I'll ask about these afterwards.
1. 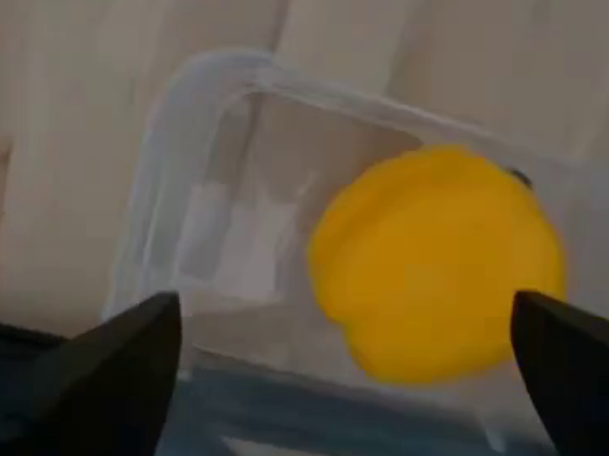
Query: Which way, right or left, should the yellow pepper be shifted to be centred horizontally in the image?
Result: left
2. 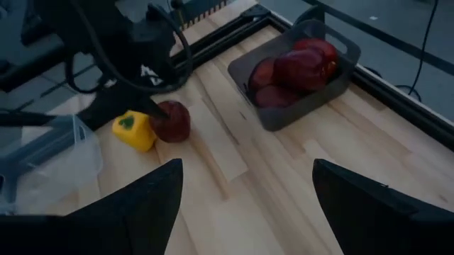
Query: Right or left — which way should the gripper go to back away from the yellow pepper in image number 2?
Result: right
